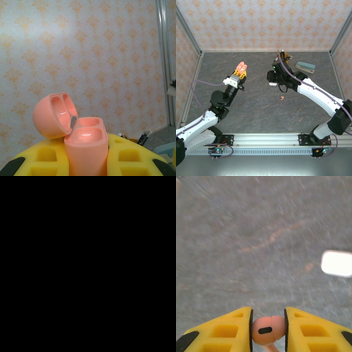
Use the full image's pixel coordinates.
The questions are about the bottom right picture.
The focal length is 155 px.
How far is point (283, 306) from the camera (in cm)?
31.9
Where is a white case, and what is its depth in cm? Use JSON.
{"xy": [339, 264], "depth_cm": 27.7}
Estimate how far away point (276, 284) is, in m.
0.338
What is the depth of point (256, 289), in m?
0.354
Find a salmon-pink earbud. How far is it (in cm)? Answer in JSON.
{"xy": [267, 329], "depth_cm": 8.5}
